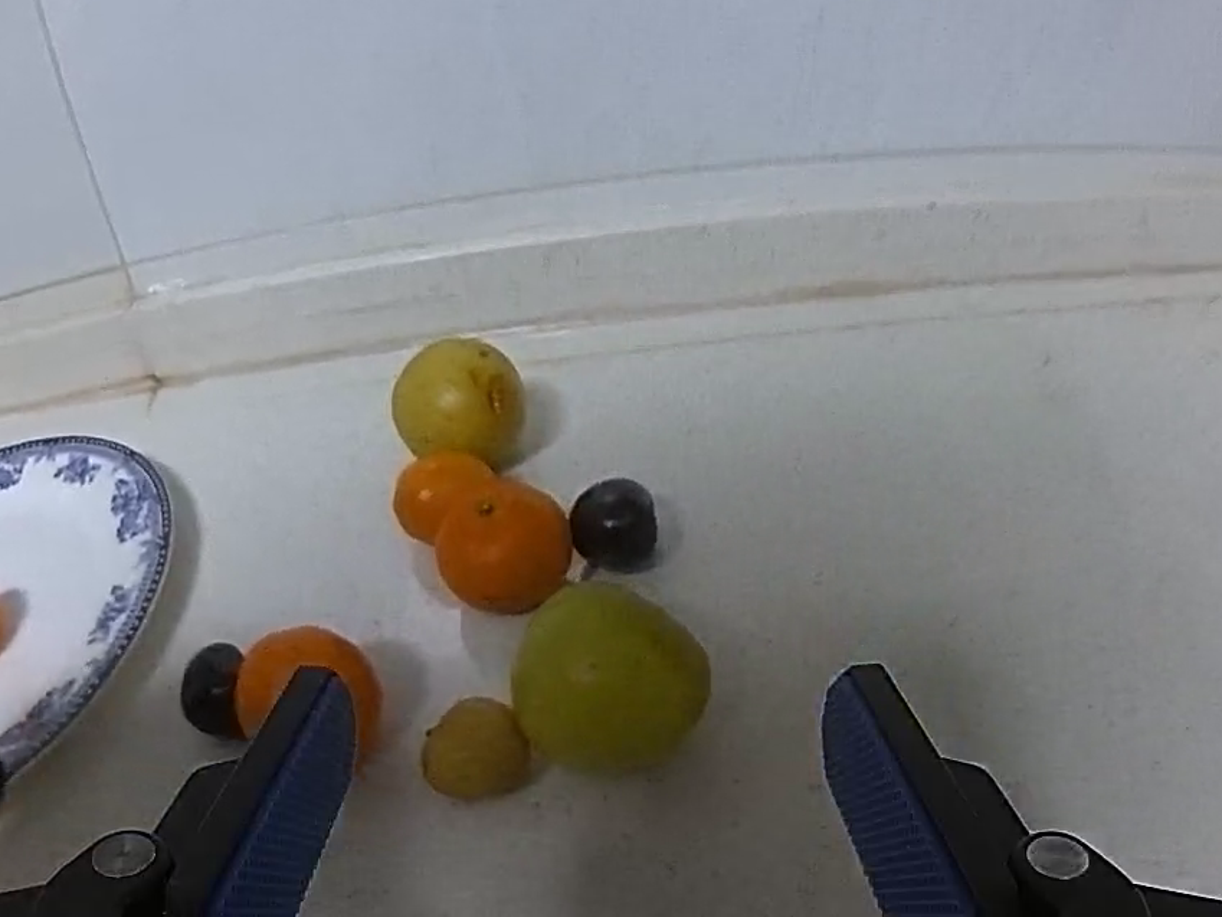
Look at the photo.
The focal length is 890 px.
how wide the green fruit at (612, 680) is? (Unit: cm) Leave out the unit. -> 4.5
I'd like the distance from the camera to the blue-and-white patterned plate at (59, 524). (Unit: cm) Leave out the unit. -> 32.4
Can you estimate how far the yellow-green fruit at (459, 393) is from the blue-and-white patterned plate at (59, 524)? (Unit: cm) Leave out the unit. -> 18.7
